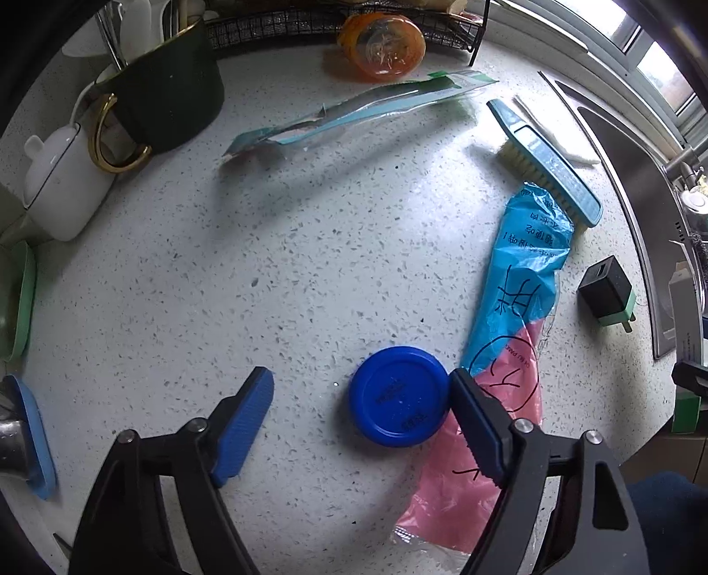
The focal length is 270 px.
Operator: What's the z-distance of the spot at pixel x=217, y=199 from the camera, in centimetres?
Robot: 16.4 cm
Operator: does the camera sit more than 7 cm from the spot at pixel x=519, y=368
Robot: yes
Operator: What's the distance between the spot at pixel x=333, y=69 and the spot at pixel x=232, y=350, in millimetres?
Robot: 282 mm
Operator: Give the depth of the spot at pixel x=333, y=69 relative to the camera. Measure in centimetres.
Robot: 20.8 cm
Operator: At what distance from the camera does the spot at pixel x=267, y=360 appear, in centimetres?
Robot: 14.2 cm
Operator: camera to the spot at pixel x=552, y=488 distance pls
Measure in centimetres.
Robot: 12.6 cm
